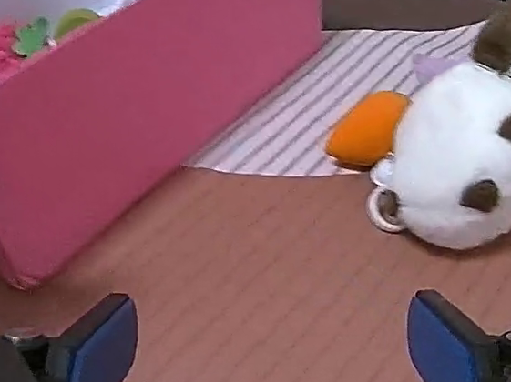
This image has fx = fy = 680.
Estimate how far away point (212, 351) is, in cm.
28.2
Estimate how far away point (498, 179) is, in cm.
27.7
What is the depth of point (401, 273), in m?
0.31
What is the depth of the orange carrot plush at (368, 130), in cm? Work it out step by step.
Physical span ≈ 5.4 cm
Opposite edges: (335, 165), (405, 94)
Span in the image = √((405 − 335)² + (165 − 94)²) = 100 px
Distance = focal length × physical span / span in the image = 680 × 5.4 / 100 = 36.7 cm
